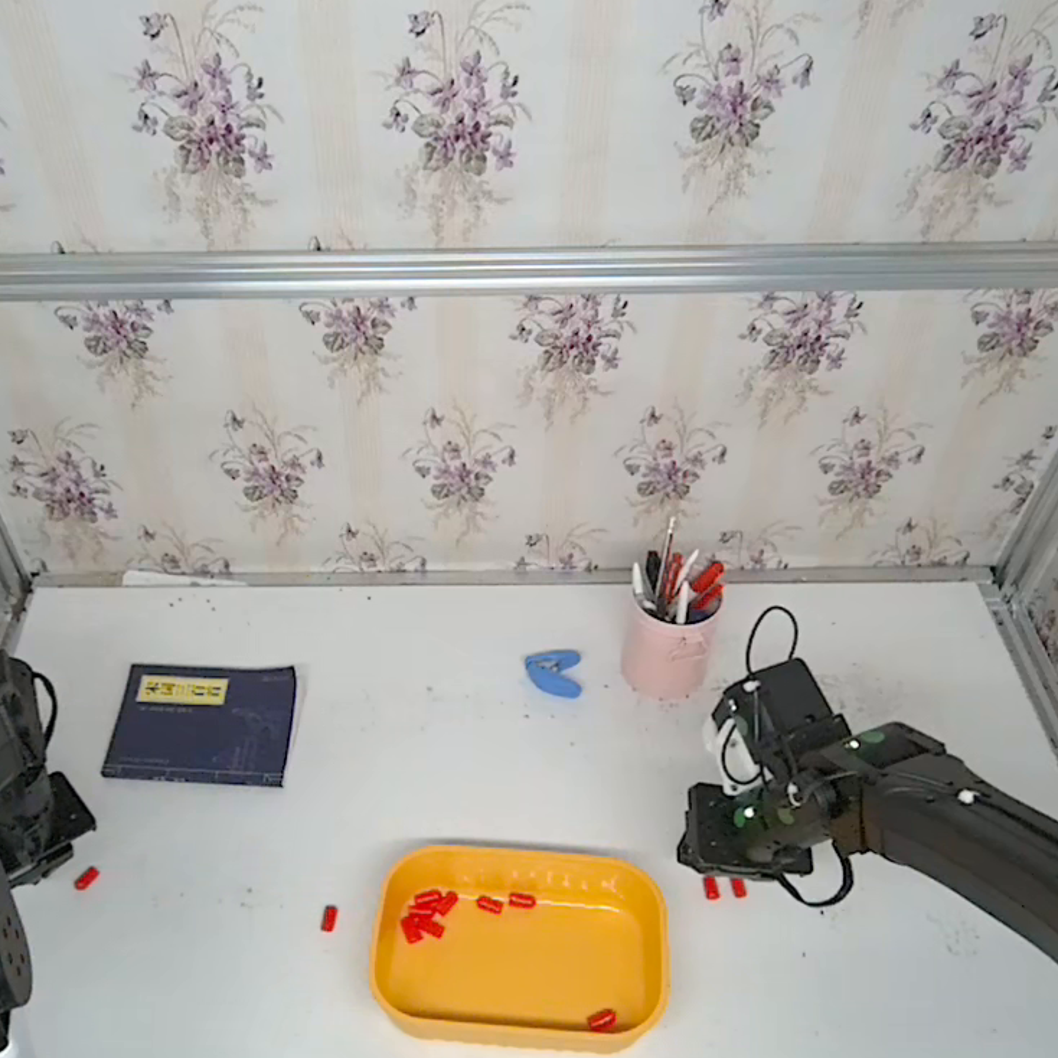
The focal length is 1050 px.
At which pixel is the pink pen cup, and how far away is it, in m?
(662, 660), 1.077 m
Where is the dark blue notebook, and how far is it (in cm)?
(172, 718), 107.8 cm
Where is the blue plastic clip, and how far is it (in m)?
(548, 668), 1.128 m
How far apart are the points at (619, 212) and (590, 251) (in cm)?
4.2
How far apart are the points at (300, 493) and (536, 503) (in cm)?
26.7
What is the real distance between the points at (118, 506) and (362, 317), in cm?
36.8
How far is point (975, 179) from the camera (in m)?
0.93
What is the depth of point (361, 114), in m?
0.89
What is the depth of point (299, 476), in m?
1.17
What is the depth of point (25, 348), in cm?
103.7
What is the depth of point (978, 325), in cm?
104.1
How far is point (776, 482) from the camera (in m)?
1.19
